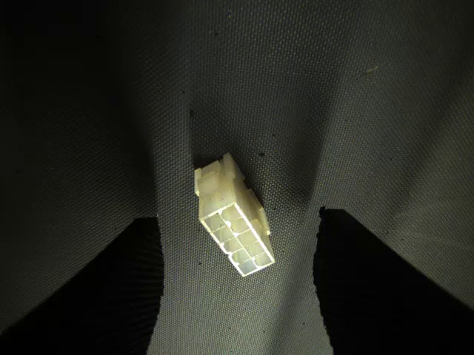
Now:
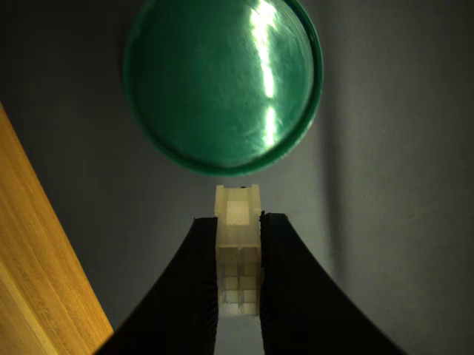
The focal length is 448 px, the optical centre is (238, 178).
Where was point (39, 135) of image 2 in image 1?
out of view
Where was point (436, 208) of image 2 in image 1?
out of view
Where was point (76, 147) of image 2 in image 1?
out of view
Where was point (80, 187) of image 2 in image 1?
out of view
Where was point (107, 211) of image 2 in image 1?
out of view
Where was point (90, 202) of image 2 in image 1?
out of view
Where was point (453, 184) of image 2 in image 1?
out of view
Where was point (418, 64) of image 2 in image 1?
out of view
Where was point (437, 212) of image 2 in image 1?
out of view
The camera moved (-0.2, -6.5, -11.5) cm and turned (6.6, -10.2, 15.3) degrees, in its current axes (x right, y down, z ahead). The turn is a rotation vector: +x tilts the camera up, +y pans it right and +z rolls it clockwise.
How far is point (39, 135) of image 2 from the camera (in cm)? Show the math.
In image 1: out of view, so can't triangulate
Depth by eye ≈ 24.4 cm
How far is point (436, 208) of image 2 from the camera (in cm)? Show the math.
In image 1: out of view, so can't triangulate
Depth by eye ≈ 27.8 cm
